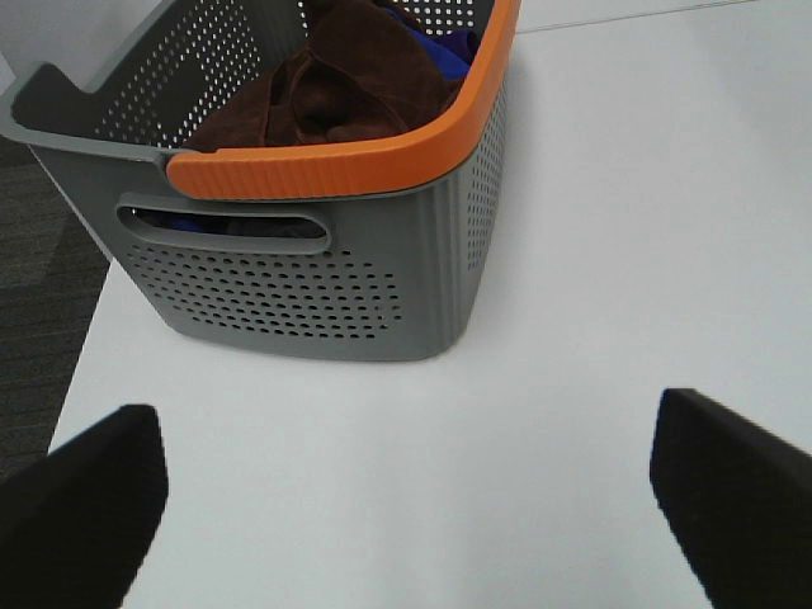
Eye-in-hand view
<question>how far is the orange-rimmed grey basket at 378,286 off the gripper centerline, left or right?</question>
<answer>My estimate is 1 cm to the left.</answer>
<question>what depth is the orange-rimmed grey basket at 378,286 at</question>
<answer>The orange-rimmed grey basket at 378,286 sits about 36 cm away.</answer>
